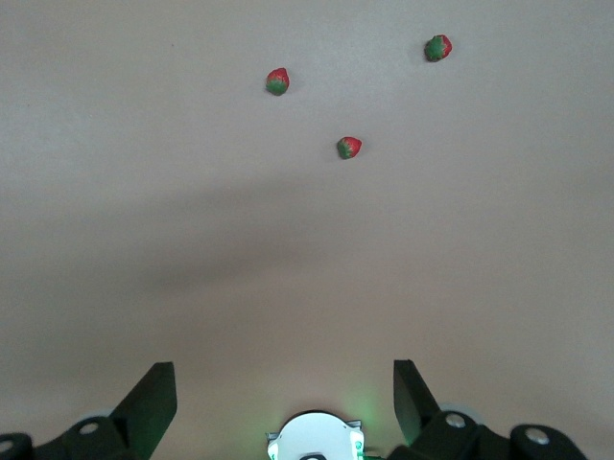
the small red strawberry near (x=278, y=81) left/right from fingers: Left: 2.9 cm
